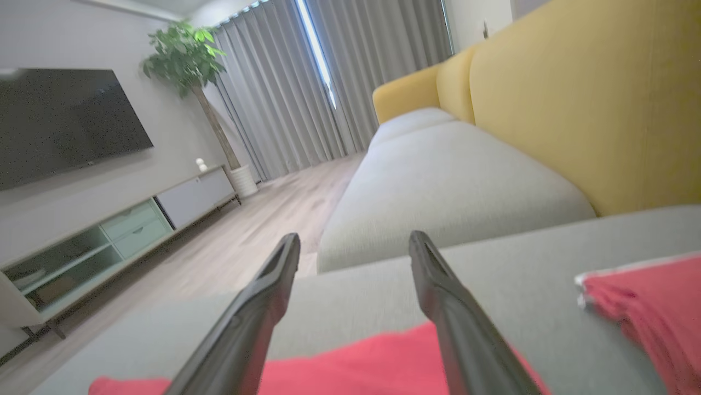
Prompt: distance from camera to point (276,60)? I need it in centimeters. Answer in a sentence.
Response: Along the camera's viewing axis, point (276,60) is 338.1 centimeters out.

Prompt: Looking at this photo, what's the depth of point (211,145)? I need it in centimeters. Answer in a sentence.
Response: The depth of point (211,145) is 329.7 centimeters.

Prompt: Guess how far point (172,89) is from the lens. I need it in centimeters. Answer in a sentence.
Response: Point (172,89) appears at a camera distance of 293.8 centimeters.

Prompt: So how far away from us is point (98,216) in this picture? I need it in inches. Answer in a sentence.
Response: From where the picture was taken, point (98,216) is about 78.8 inches away.

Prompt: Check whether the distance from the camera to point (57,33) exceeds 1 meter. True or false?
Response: true

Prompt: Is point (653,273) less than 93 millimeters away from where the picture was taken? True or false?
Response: false

